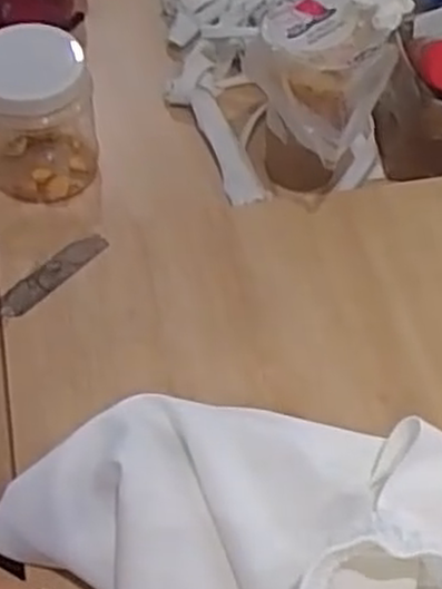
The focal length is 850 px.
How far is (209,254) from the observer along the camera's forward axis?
67.2cm

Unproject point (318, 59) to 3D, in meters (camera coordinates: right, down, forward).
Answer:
(0.073, -0.176, 0.637)

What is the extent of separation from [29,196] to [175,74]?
0.670 ft

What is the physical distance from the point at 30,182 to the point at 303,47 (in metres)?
0.262

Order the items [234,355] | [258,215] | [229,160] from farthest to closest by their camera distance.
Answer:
[229,160] → [258,215] → [234,355]

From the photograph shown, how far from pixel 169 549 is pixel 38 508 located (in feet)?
0.289

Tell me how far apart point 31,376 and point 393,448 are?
0.261 meters

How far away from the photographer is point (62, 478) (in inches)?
21.11

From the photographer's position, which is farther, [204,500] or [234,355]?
[234,355]

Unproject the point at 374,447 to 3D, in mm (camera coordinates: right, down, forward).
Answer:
(103, 103, 572)

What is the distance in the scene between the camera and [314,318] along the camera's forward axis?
0.641 m

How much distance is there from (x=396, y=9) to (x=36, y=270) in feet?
1.112

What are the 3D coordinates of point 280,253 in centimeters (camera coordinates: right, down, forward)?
(4.6, -3.2, 66.8)

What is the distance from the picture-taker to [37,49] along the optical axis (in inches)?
26.12

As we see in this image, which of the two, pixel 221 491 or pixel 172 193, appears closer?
pixel 221 491

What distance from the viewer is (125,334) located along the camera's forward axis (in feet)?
2.084

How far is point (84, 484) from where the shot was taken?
532mm

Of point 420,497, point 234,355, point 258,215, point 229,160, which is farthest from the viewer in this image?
point 229,160

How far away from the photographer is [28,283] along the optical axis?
25.22 inches

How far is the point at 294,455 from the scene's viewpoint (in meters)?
0.550

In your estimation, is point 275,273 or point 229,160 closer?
point 275,273

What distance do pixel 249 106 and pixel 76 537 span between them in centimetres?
46.5

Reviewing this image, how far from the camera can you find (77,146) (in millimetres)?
770
